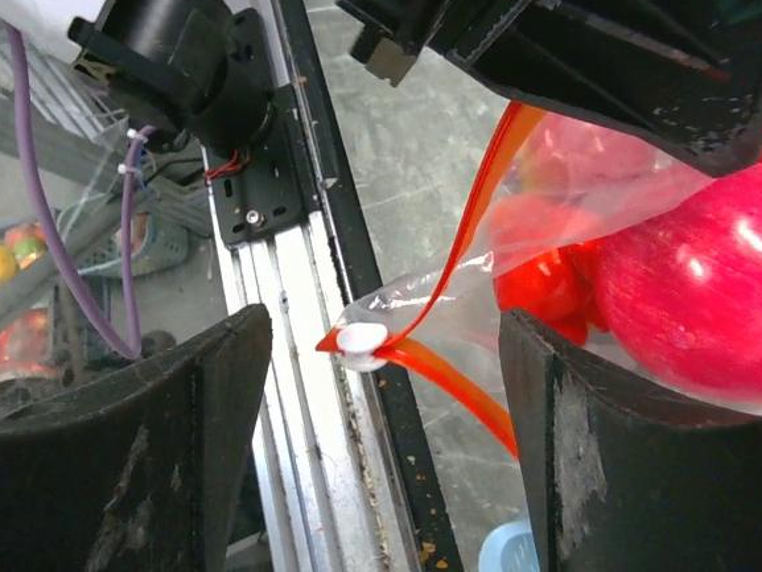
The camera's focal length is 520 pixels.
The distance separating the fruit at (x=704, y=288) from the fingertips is 0.091 meters.
